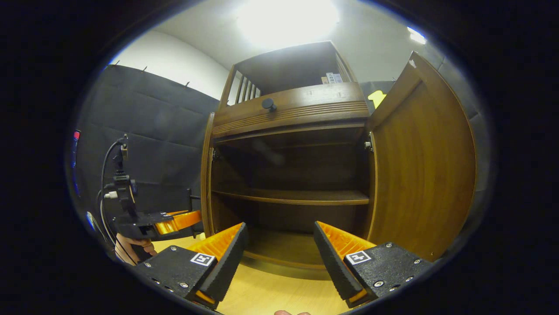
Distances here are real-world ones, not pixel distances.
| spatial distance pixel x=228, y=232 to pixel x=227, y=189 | 0.50 metres |
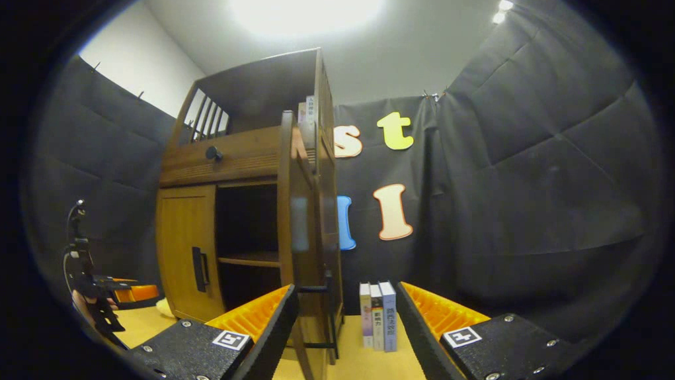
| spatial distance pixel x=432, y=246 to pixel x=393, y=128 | 0.77 metres |
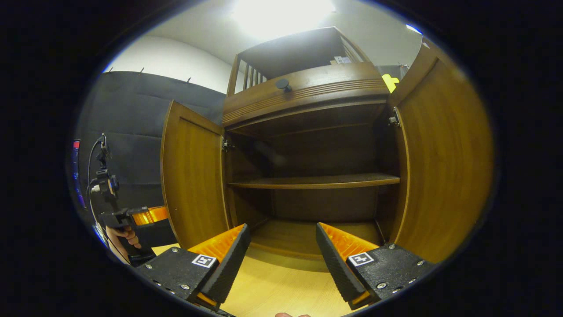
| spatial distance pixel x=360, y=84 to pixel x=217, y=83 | 1.72 metres |
